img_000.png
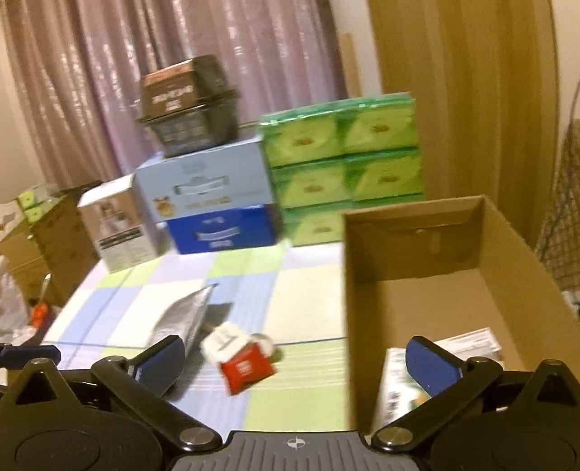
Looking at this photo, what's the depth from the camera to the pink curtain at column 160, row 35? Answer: Maybe 129.0 centimeters.
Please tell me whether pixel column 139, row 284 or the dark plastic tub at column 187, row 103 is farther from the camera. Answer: I'd go with pixel column 139, row 284.
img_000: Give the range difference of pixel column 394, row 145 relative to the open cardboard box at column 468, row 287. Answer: It's 7.4 centimeters farther away.
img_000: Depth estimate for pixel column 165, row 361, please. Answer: 10.4 centimeters.
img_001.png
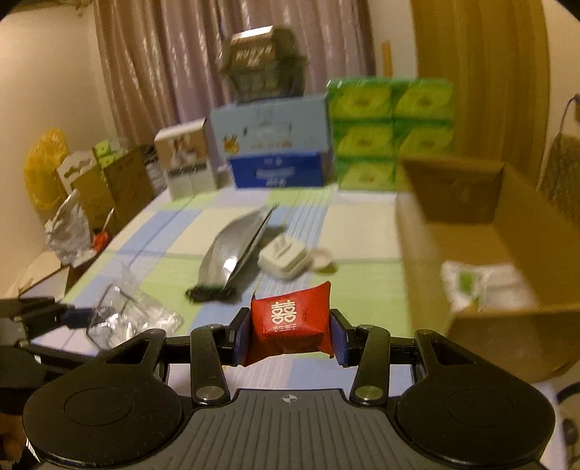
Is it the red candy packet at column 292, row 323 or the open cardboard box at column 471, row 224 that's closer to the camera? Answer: The red candy packet, I think.
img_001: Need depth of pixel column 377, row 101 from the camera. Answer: About 45.5 centimeters.
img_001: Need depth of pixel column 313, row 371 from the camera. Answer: It's about 26.5 centimeters away.
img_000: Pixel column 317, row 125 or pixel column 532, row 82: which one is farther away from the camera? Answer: Pixel column 532, row 82 is farther.
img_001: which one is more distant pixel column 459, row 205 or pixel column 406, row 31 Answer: Pixel column 406, row 31 is farther.
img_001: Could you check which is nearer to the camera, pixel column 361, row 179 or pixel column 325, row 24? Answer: Pretty sure it's pixel column 361, row 179.
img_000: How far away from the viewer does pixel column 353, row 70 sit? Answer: Depth: 99.2 centimeters.
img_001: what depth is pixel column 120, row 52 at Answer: Estimated at 122.7 centimeters.
